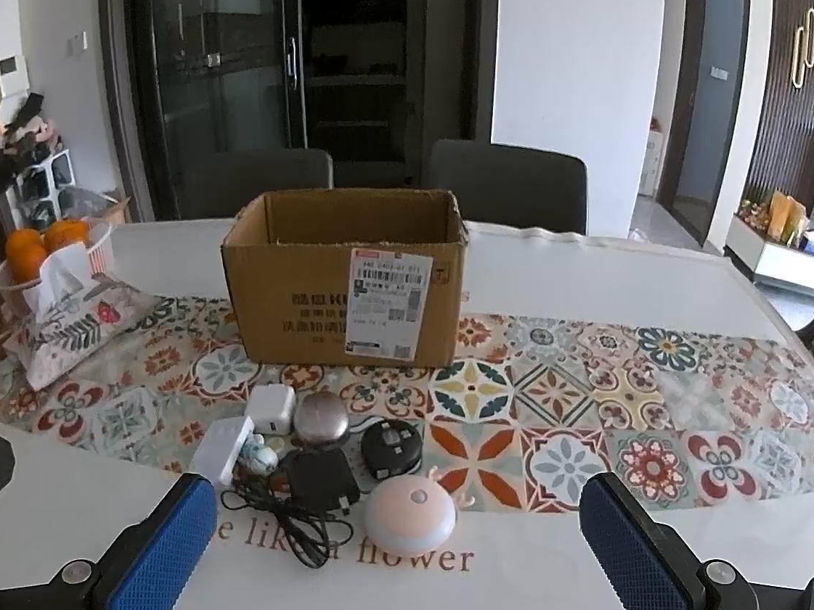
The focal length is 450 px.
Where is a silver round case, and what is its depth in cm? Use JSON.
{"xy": [322, 418], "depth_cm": 39.3}
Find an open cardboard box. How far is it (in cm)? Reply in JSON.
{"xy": [343, 275], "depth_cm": 40.9}
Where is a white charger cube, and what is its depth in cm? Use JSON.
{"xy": [269, 410], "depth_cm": 40.0}
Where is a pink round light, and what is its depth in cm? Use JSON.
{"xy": [410, 512], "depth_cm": 31.5}
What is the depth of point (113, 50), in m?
1.250
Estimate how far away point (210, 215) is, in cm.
88.3
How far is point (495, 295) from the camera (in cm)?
60.8
